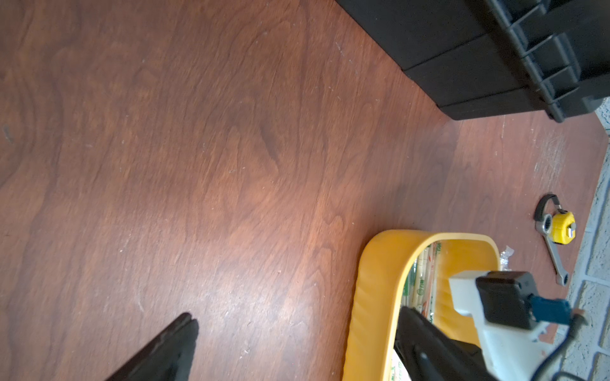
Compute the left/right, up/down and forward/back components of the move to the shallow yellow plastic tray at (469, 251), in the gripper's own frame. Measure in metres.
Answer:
right by 0.200; down by 0.084; forward by 0.135
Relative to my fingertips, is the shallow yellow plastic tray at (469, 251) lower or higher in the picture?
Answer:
Higher
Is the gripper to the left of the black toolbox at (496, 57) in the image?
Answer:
Yes
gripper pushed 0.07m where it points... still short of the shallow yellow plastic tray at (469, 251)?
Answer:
Yes
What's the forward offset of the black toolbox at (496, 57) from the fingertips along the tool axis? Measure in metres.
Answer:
0.135
